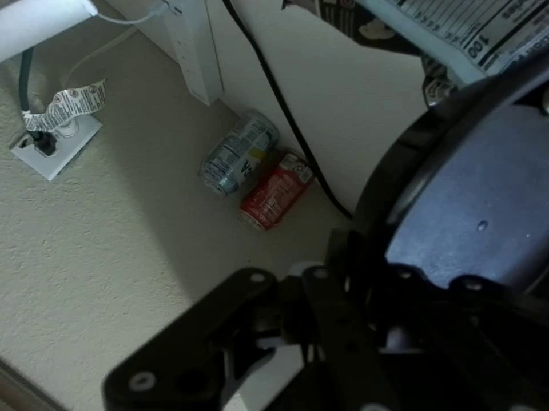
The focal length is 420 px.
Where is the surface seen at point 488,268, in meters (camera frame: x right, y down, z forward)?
(0.097, 0.029, 0.192)

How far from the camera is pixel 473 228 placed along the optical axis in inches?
6.98

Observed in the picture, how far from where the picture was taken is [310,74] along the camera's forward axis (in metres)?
0.431

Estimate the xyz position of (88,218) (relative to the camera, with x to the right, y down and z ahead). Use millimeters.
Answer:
(-261, 19, 584)

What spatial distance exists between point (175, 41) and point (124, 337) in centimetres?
39.7

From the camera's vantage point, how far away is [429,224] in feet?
0.547

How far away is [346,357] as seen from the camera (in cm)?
8.4

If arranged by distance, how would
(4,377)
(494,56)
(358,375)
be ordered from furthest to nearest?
(4,377), (494,56), (358,375)

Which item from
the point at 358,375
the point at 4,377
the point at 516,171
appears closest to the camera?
the point at 358,375

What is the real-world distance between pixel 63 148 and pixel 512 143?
0.581 metres

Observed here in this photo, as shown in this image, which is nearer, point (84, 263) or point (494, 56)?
point (494, 56)

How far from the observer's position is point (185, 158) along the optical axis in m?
0.627

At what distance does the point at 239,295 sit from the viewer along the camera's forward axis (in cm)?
11.4

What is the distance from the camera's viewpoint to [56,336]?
55.4 centimetres

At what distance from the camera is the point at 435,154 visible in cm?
12.2

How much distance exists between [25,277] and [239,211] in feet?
0.991

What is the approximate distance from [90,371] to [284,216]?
34.3 centimetres

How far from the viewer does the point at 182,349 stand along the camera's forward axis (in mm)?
93

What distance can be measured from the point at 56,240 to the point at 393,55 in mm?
490

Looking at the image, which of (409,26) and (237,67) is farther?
(237,67)

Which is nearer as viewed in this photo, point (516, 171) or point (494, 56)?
point (516, 171)

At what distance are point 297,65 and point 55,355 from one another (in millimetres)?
480

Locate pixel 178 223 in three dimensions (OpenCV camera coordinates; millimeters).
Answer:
(-140, 26, 608)
